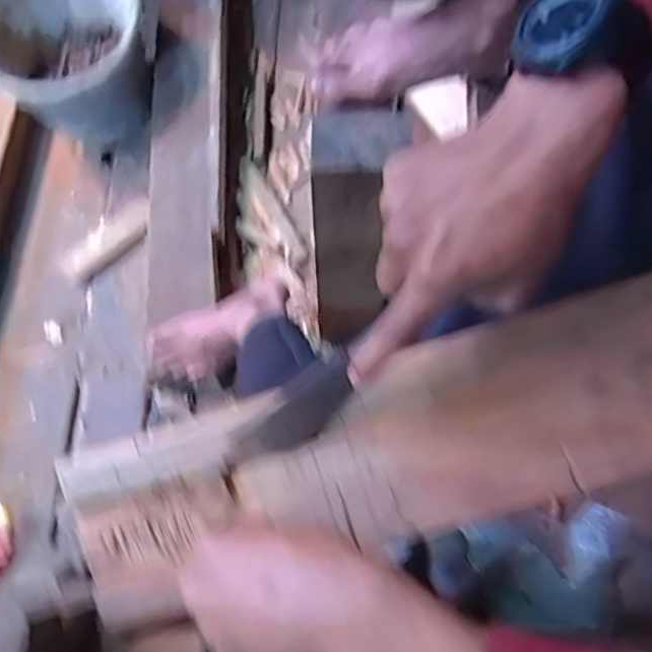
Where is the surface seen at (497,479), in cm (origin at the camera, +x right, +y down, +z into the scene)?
(10.7, 9.7, 37.5)

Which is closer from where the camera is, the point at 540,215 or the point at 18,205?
the point at 540,215

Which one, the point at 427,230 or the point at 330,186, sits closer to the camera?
the point at 427,230

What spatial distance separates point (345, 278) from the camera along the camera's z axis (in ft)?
2.534

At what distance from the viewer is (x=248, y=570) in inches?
10.96

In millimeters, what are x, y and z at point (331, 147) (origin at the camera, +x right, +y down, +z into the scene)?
(4, -156, 559)

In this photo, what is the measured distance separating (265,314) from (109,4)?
690 mm

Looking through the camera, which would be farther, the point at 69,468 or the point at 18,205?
the point at 18,205

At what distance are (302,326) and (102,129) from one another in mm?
514

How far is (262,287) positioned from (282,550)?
631 mm

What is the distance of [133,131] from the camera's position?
1189 millimetres

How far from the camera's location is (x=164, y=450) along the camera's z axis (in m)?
0.400

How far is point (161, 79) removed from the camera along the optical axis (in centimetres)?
109.6

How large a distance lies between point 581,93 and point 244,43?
105.2 cm

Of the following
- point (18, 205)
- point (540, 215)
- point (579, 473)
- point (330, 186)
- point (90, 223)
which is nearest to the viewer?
point (540, 215)

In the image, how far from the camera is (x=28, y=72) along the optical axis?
1.092m

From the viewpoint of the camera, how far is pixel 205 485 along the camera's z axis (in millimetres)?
399

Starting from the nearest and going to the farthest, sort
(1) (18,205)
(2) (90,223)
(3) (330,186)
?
(3) (330,186) → (1) (18,205) → (2) (90,223)

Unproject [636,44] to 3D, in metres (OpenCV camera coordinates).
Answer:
(0.139, -0.125, 0.291)

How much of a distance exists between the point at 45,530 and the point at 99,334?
334 mm

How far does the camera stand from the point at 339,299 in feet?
2.645

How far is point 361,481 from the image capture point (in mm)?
387

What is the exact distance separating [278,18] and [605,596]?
1.171 m
